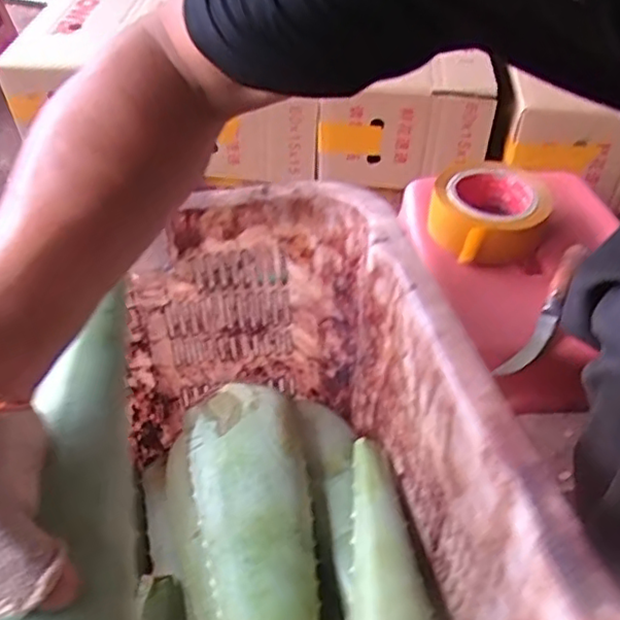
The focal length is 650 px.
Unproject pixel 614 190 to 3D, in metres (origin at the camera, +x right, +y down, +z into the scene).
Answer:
(0.407, -0.160, 0.874)

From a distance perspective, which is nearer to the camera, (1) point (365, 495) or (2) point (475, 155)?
(1) point (365, 495)

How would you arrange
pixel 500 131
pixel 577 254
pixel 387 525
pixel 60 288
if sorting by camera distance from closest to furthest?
pixel 60 288 < pixel 387 525 < pixel 577 254 < pixel 500 131

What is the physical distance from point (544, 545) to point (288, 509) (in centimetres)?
23.7

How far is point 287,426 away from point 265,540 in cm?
11.2

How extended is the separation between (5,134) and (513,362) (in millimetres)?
1288

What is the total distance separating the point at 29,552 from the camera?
261mm

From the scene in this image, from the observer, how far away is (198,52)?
0.328 metres

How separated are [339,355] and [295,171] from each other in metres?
0.384

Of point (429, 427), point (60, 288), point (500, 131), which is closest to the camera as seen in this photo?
point (60, 288)

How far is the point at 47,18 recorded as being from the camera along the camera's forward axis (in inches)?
41.99

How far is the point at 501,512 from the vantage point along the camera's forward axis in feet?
1.141

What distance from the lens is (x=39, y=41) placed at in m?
0.994

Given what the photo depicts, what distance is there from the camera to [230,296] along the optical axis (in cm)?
61.9

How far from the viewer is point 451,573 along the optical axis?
1.516ft

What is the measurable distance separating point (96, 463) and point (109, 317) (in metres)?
0.095

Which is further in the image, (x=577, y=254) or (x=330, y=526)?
(x=577, y=254)

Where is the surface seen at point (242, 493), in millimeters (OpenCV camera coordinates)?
(-52, 143, 508)

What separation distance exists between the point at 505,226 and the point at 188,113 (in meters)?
0.381

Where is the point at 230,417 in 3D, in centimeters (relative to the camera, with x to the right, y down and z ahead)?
(-6.9, 9.3, 56.5)

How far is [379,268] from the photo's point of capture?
49.9 centimetres

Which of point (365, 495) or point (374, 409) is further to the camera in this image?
point (374, 409)

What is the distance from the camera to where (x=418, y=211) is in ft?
2.396
